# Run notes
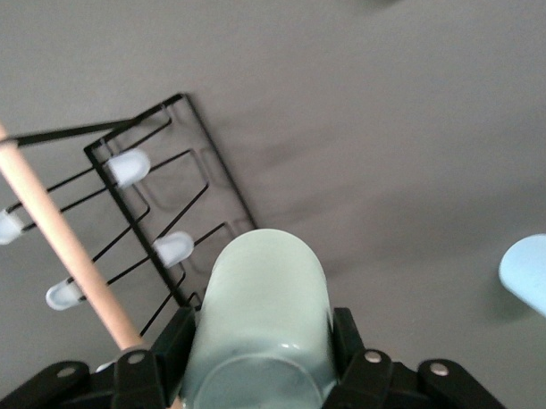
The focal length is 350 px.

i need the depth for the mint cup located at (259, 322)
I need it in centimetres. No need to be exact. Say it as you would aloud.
Twelve centimetres.
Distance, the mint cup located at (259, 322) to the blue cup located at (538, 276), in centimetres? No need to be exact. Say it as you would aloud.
Thirty-four centimetres.
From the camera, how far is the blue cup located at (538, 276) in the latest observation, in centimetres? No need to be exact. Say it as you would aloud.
Thirty-three centimetres.
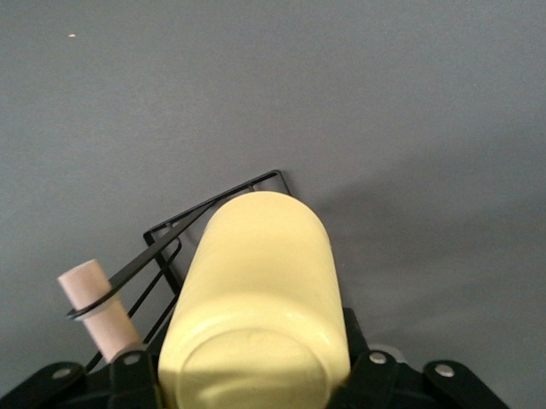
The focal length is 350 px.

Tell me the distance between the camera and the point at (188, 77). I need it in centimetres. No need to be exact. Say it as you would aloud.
Twenty-nine centimetres.
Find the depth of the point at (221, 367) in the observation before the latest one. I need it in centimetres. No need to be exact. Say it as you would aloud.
Twelve centimetres.
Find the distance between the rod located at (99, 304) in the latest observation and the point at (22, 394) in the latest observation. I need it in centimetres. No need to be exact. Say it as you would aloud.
Four centimetres.
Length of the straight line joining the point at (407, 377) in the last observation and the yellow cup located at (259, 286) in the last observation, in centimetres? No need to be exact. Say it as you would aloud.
Five centimetres.
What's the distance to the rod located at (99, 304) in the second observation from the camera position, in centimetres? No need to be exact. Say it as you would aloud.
Thirteen centimetres.
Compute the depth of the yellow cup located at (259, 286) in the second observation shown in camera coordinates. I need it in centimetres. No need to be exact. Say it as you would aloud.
Eleven centimetres.
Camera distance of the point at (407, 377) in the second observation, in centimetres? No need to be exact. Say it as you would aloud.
Eleven centimetres.
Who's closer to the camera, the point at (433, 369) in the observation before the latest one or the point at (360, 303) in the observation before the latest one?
The point at (433, 369) in the observation before the latest one.
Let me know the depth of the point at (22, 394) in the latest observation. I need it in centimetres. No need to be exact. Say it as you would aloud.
Ten centimetres.
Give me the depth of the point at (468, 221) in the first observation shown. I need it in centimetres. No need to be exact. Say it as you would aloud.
Thirty-seven centimetres.
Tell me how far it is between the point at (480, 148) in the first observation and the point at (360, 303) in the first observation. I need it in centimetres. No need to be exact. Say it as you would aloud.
Twenty-two centimetres.
